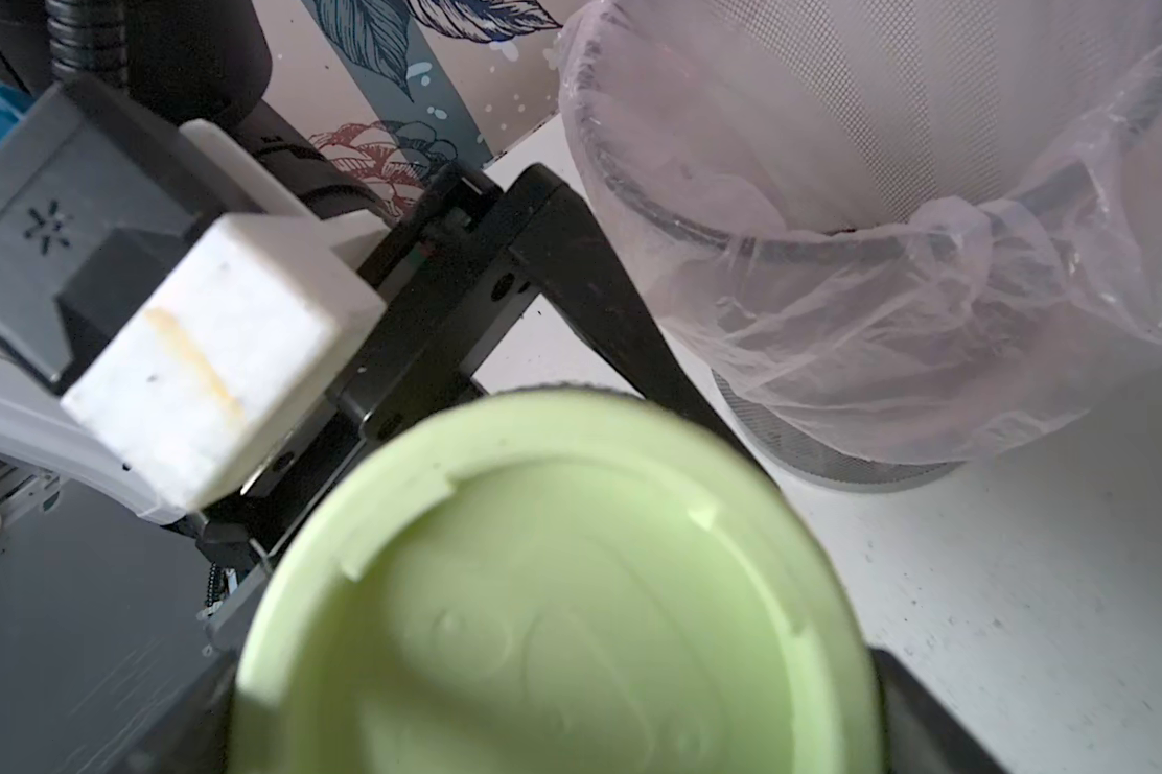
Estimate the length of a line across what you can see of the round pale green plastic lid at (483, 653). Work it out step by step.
Actual size ≈ 7.3 cm
Endpoints: (243, 653), (867, 653)
Size in pixels = 867 - 243 = 624 px
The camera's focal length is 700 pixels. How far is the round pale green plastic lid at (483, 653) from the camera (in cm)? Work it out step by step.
Depth = focal length · actual size / size in pixels = 700 · 7.3 / 624 = 8.2 cm
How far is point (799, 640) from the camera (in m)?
0.081
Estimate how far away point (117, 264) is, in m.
0.086
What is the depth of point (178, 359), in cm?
8.5
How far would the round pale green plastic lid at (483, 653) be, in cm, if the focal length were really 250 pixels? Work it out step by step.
Depth = focal length · actual size / size in pixels = 250 · 7.3 / 624 = 2.9 cm
